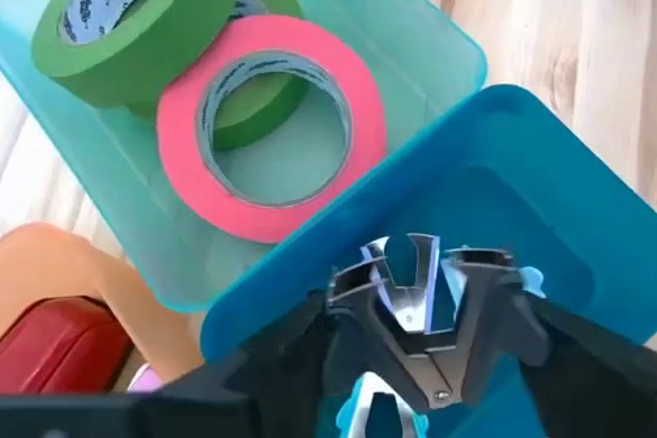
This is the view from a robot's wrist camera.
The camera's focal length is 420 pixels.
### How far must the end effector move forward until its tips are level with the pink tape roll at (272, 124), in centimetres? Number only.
16.7

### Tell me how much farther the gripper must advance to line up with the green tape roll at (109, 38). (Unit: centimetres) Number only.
12.0

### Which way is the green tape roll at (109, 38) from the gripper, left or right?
left

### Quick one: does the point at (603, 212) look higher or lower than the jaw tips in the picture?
higher

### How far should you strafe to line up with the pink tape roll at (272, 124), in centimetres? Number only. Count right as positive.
-8.0

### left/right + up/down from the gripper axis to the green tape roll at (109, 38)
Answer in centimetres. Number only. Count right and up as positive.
[-14.1, 7.7]

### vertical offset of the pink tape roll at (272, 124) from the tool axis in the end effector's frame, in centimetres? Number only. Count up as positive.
3.3

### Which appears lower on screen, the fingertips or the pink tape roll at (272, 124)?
the fingertips

